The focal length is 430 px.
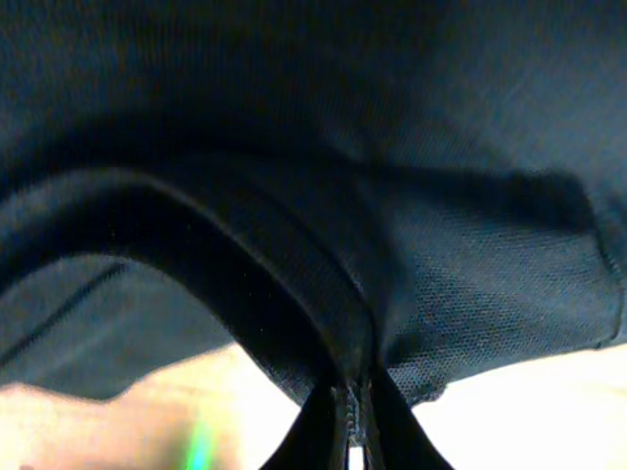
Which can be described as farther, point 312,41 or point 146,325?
point 146,325

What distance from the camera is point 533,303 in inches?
4.23

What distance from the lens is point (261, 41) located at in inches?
3.36

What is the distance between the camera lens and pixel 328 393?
0.250 ft

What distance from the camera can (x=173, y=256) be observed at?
93 mm

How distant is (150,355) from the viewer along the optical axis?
0.117 m

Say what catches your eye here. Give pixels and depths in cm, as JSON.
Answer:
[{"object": "clothes", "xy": [483, 248], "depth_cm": 10.3}]

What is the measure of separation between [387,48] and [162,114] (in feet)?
0.164

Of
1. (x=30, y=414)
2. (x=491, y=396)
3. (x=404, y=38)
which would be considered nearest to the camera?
(x=404, y=38)

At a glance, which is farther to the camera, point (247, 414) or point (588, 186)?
point (247, 414)

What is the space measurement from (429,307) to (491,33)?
0.210ft

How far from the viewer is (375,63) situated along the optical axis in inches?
3.37

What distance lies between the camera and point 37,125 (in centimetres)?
9.4

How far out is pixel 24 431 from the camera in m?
0.198

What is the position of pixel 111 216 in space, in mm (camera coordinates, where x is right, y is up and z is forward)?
(-43, 4, 94)

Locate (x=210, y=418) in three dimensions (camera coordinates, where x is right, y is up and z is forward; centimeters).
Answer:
(-4.3, -7.7, 18.3)

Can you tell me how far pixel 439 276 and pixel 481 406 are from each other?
0.314 feet

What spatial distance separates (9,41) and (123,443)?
17.7 centimetres
